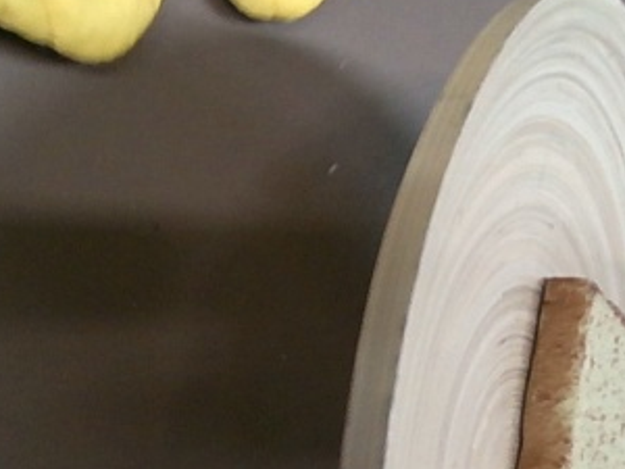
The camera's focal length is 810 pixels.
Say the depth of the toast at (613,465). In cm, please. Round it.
Roughly 27 centimetres.

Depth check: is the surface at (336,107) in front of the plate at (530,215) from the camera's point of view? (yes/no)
no

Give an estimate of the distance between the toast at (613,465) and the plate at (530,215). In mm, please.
It comes to 100 millimetres.

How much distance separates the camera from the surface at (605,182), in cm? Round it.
Depth: 28 centimetres.

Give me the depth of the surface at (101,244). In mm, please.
238 millimetres.

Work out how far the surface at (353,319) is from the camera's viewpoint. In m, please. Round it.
I'd say 0.31 metres.

